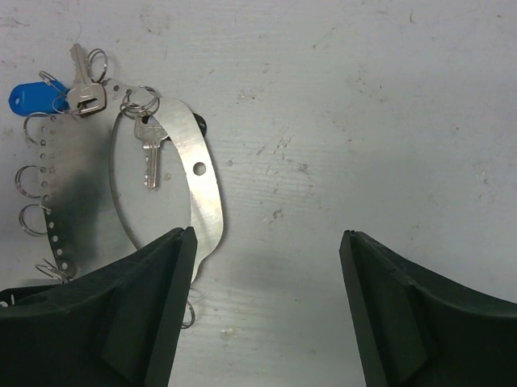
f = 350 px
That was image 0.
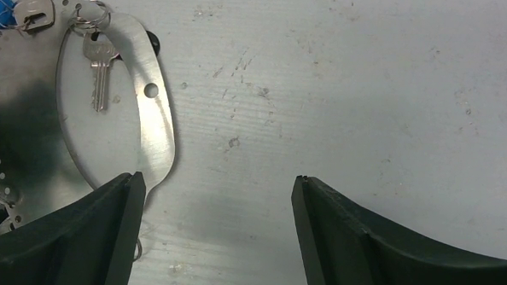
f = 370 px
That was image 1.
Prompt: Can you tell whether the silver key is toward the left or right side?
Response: Left

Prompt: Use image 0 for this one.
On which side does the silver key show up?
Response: Left

